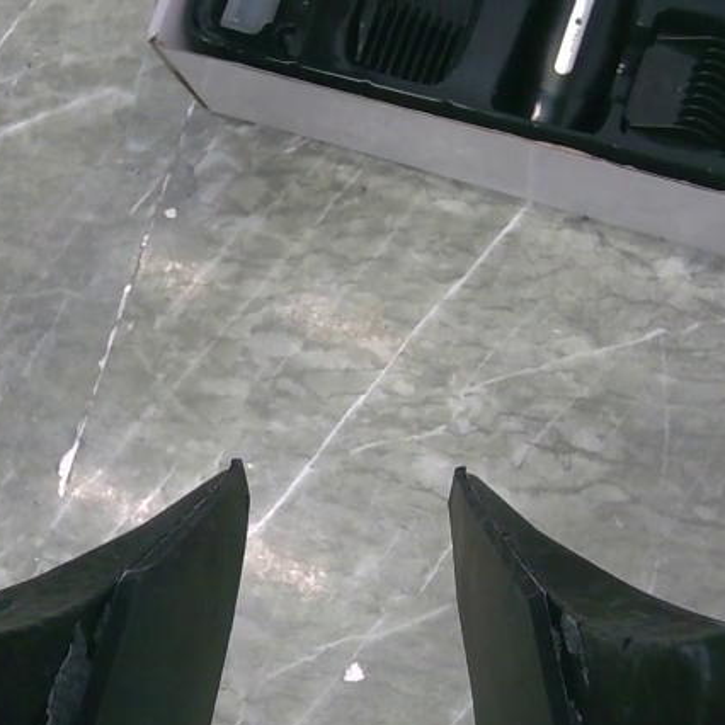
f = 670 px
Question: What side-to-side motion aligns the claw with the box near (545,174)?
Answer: right by 7.7 centimetres

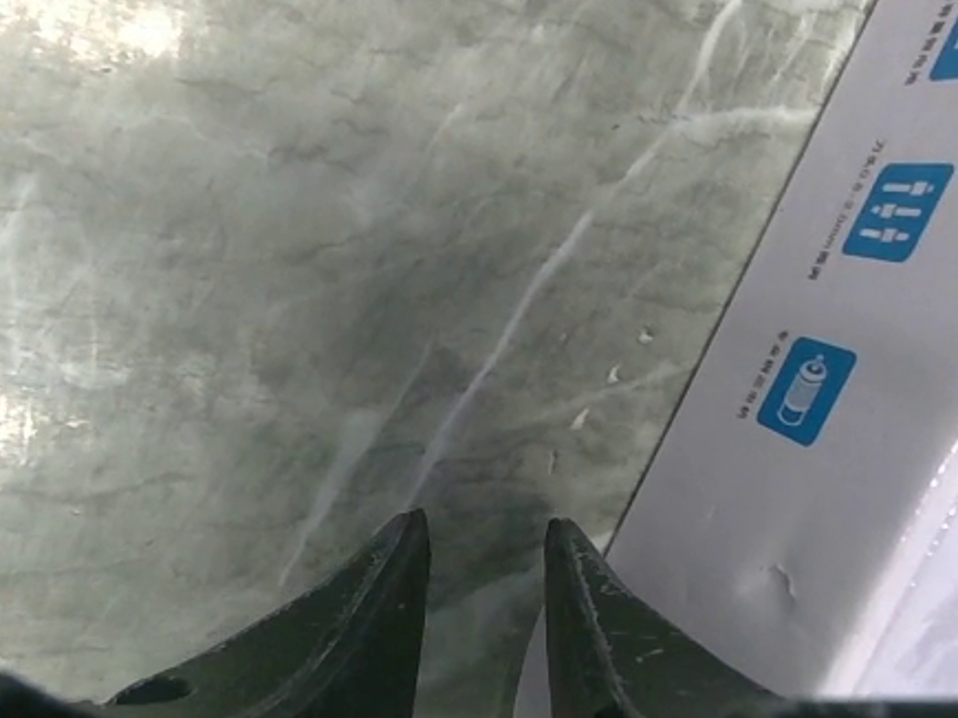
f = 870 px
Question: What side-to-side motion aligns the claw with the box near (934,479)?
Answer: right by 6.0 centimetres

